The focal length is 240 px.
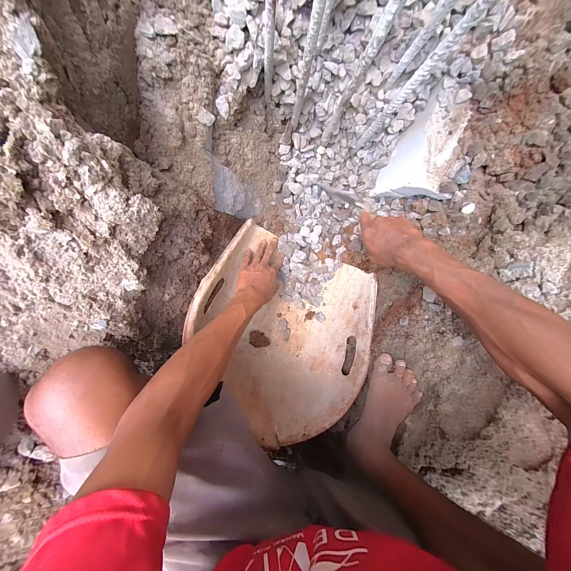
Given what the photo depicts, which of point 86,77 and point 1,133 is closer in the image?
point 1,133

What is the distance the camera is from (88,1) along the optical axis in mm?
277

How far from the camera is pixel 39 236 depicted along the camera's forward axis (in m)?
0.27

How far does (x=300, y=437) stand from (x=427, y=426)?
24.4 centimetres

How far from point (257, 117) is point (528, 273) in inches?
21.67

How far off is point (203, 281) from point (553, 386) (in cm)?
49.6

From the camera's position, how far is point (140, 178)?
0.30 metres

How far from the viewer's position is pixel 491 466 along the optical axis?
1.378 ft

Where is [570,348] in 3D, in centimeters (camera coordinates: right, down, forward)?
(27.6, 6.1, 23.3)

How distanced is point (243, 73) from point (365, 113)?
0.850 feet

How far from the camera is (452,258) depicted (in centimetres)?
33.5

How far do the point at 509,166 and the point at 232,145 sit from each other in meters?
0.51

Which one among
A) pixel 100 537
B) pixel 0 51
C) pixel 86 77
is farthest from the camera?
pixel 86 77

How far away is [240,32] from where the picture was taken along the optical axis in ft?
1.18

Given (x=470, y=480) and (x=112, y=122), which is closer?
(x=112, y=122)

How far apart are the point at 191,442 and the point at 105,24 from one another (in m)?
0.54

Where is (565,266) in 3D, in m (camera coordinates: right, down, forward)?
(0.442, -0.030, 0.382)

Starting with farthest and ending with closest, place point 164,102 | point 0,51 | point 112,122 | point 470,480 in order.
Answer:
point 470,480 → point 164,102 → point 112,122 → point 0,51

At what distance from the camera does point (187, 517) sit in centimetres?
31.1

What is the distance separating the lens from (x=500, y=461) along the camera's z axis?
40.1 cm

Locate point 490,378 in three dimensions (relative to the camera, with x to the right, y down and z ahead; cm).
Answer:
(32.8, 14.9, 38.6)

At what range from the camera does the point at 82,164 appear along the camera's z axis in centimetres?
24.4
